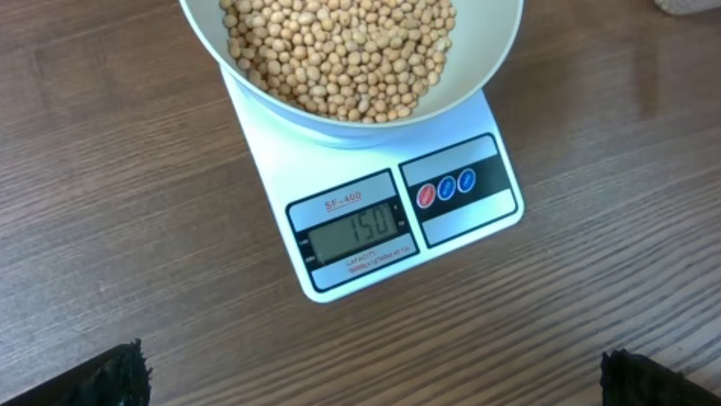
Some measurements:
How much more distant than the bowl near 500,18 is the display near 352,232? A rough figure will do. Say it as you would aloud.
Two inches
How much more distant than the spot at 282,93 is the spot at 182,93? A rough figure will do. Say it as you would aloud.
Two inches
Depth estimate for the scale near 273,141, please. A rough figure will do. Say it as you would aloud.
Eleven inches
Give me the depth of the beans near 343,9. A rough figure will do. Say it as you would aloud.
Eleven inches
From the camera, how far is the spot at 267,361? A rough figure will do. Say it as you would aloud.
Twelve inches
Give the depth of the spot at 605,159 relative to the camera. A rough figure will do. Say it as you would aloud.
Fourteen inches
